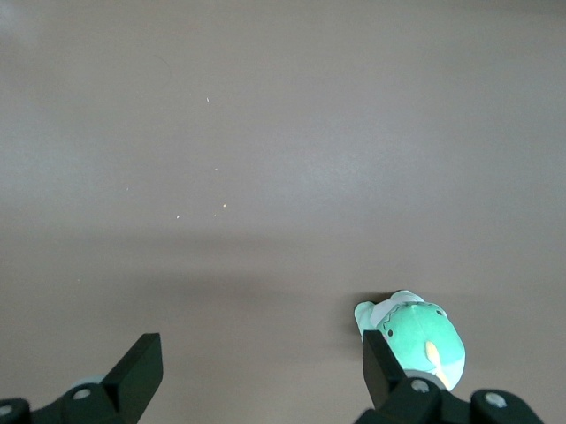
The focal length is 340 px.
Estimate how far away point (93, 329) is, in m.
0.595
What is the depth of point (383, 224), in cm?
57.6
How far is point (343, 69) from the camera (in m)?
0.564
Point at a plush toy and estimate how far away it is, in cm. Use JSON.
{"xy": [425, 342], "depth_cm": 39.8}
